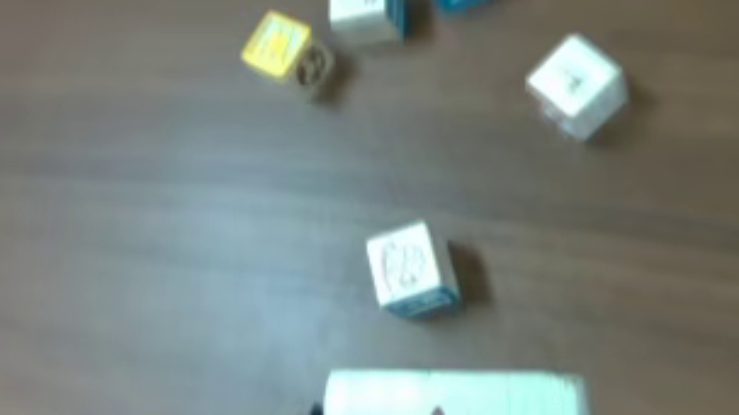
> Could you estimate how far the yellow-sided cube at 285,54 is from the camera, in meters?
0.397 m
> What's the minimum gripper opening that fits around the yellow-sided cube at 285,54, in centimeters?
4.3 cm
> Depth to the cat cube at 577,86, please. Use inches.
13.6 in
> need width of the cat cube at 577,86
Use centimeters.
4.0 cm
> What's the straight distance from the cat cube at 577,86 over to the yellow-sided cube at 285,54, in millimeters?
150 mm
